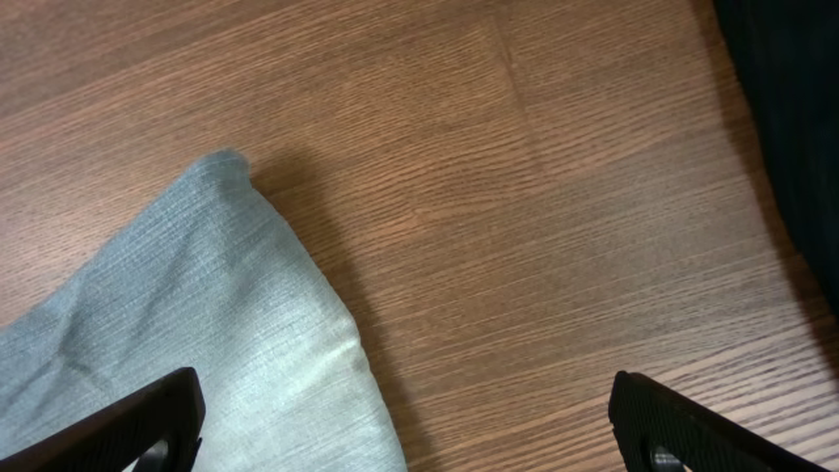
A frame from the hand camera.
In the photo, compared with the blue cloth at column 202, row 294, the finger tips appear lower.
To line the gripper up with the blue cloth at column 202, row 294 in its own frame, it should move 0.100 m to the left and 0.037 m down.
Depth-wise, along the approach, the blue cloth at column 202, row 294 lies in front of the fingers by 0.096 m.
